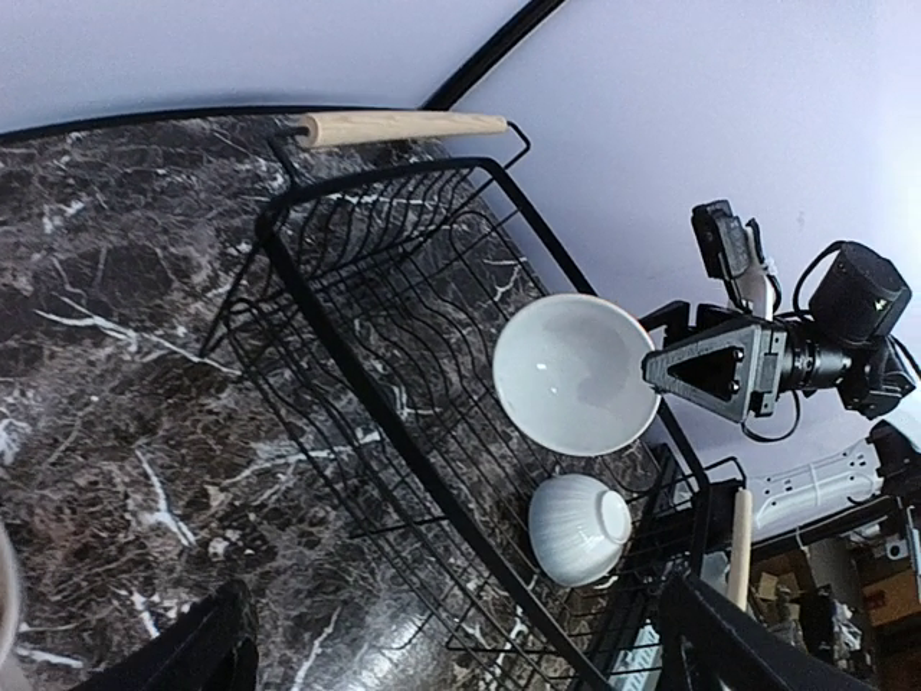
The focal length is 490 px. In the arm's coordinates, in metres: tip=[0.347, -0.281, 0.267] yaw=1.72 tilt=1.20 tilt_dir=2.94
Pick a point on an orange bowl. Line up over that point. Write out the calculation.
Orange bowl: pixel (573, 375)
Where the gripper would land: (190, 624)
Offset right in the image ≈ 0.174 m
Offset up in the image ≈ 0.173 m
Image right, in the arm's axes = (cos(yaw), sin(yaw)) = (cos(1.72), sin(1.72)) = (-0.149, 0.989)
Image up, in the arm's axes = (-sin(yaw), cos(yaw)) = (-0.989, -0.149)
Move = offset right × image right + offset up × image up = 0.174 × (-0.149, 0.989) + 0.173 × (-0.989, -0.149) = (-0.197, 0.146) m
New position = tip + move = (0.347, -0.281) + (-0.197, 0.146) = (0.150, -0.135) m
Length of the move = √((-0.197)² + 0.146²) = 0.245 m
Lined up before moving (within 0.02 m)? 0.245 ≥ 0.02, so no
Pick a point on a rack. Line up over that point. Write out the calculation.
Rack: pixel (377, 392)
Where the gripper would land: (190, 624)
Offset right in the image ≈ 0.033 m
Offset up in the image ≈ 0.112 m
Image right, in the arm's axes = (cos(yaw), sin(yaw)) = (cos(1.72), sin(1.72)) = (-0.149, 0.989)
Image up, in the arm's axes = (-sin(yaw), cos(yaw)) = (-0.989, -0.149)
Move = offset right × image right + offset up × image up = 0.033 × (-0.149, 0.989) + 0.112 × (-0.989, -0.149) = (-0.116, 0.016) m
New position = tip + move = (0.347, -0.281) + (-0.116, 0.016) = (0.231, -0.265) m
Length of the move = √((-0.116)² + 0.016²) = 0.117 m
Lined up before moving (within 0.02 m)? 0.117 ≥ 0.02, so no
